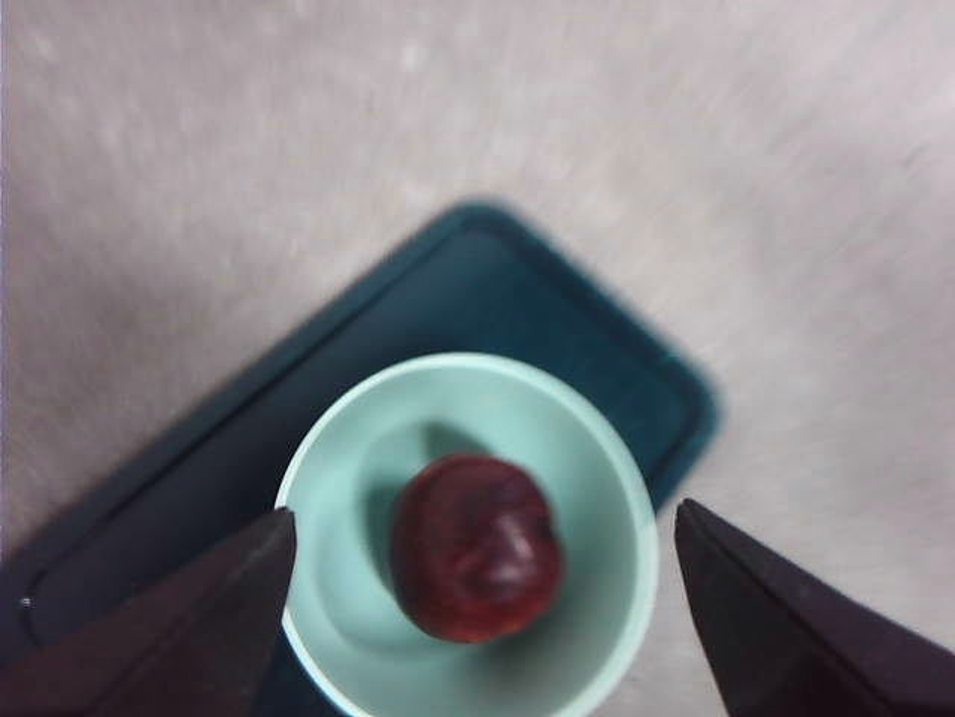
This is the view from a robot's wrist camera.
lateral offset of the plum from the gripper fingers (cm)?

left: 0.6 cm

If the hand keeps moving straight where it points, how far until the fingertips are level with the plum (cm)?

7.4 cm

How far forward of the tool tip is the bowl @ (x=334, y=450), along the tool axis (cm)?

10.5 cm

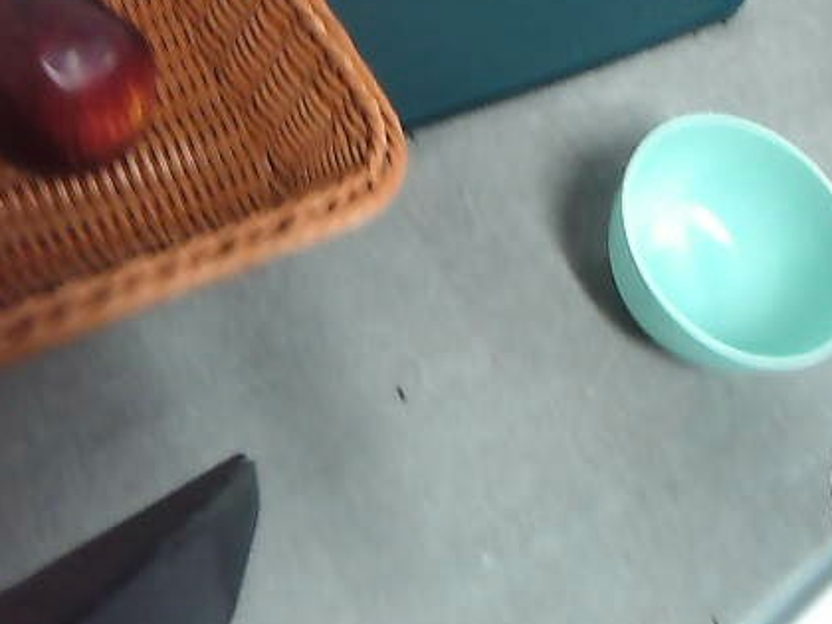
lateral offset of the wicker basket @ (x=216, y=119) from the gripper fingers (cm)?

left: 13.9 cm

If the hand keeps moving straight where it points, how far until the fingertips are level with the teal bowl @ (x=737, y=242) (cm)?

32.0 cm

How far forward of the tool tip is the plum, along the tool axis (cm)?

19.2 cm

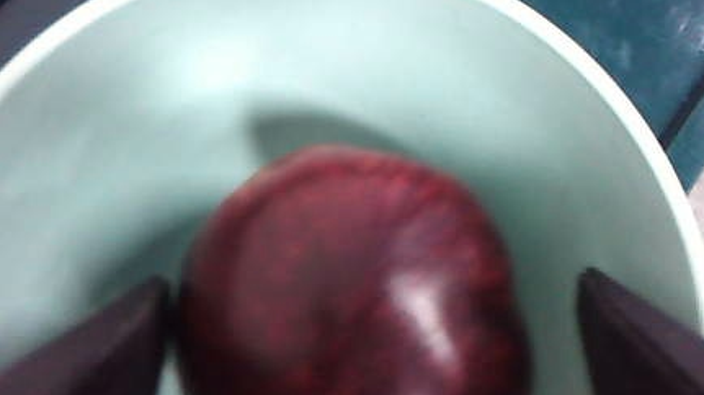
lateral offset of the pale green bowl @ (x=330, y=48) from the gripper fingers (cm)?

left: 1.0 cm

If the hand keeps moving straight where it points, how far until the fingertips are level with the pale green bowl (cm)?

3.5 cm

